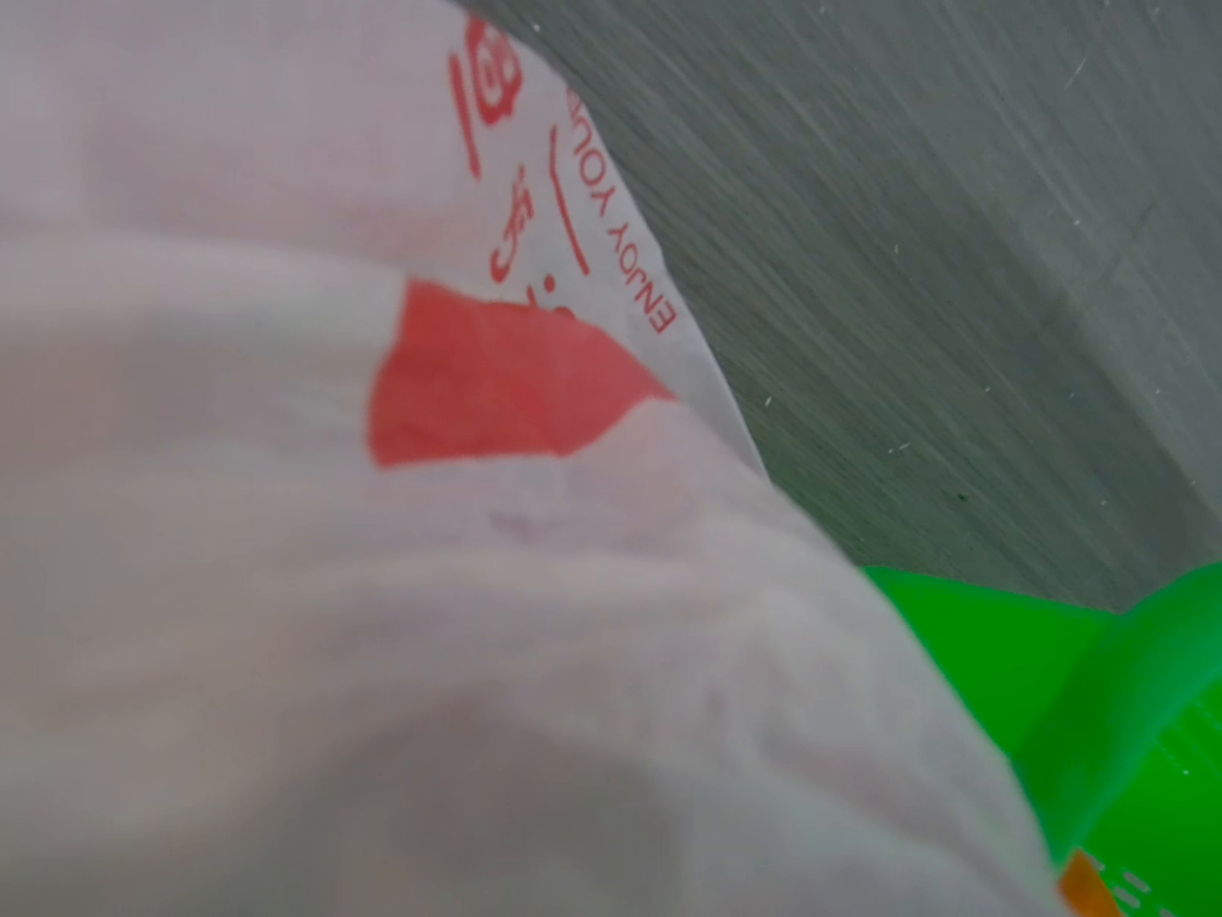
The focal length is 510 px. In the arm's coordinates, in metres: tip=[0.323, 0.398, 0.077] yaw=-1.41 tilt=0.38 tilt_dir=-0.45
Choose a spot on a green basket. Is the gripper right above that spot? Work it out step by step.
Green basket: pixel (1145, 711)
Going straight down, the gripper lands at: (511, 614)
Offset right in the picture ≈ 0.090 m
Offset up in the picture ≈ 0.016 m (measured in the arm's xy plane; from this camera angle, the point appears below the landing spot)
Picture right, in the arm's axes = (cos(yaw), sin(yaw)) = (cos(-1.41), sin(-1.41)) = (0.160, -0.987)
Picture up, in the arm's axes = (-sin(yaw), cos(yaw)) = (0.987, 0.160)
Move = offset right * picture right + offset up * picture up = 0.090 * (0.160, -0.987) + 0.016 * (0.987, 0.160) = (0.030, -0.086) m
Goal = tip + move = (0.323, 0.398) + (0.030, -0.086) = (0.353, 0.312) m
Length of the move = sqrt(0.030^2 + (-0.086)^2) = 0.091 m
Lined up (within 0.02 m)? 0.091 >= 0.02, so no
